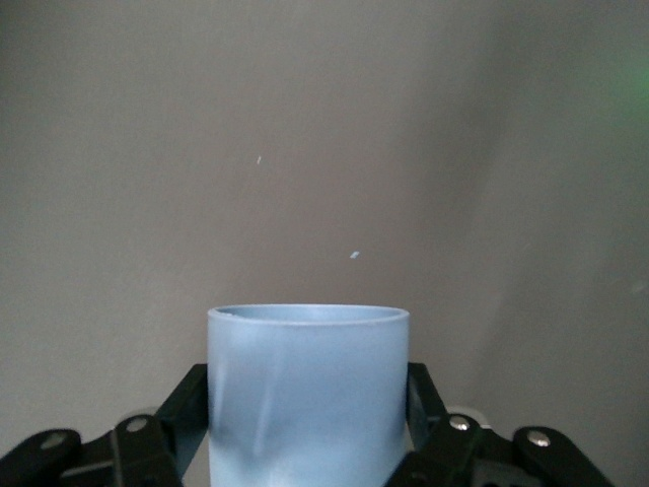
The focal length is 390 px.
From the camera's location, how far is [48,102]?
0.426 metres

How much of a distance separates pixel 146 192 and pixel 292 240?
177mm

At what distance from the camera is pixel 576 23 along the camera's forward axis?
0.456 m

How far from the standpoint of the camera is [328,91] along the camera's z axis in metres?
0.447

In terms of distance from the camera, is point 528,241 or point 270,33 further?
point 528,241

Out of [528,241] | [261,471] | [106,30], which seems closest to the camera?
[261,471]

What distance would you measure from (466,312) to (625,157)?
0.906 feet

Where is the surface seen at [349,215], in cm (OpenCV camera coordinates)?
(2.6, -3.5, 47.2)

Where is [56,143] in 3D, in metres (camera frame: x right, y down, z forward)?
(-0.302, -0.113, 0.433)

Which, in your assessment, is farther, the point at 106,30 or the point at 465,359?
the point at 465,359

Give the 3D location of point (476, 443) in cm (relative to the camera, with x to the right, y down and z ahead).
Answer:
(3.9, 5.2, 10.1)

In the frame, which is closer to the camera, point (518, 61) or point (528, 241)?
point (518, 61)

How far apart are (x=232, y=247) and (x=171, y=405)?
0.354 metres

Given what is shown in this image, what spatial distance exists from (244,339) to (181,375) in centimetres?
42.3

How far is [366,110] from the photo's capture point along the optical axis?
1.487ft

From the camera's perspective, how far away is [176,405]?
0.123 metres

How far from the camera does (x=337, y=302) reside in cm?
48.9

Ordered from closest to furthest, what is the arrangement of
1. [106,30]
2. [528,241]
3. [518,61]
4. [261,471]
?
[261,471], [106,30], [518,61], [528,241]

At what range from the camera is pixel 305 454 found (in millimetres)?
121

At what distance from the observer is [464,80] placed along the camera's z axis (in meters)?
0.456

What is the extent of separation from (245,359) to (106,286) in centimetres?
41.6

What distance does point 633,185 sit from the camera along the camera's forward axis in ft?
1.617

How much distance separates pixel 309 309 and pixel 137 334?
374mm
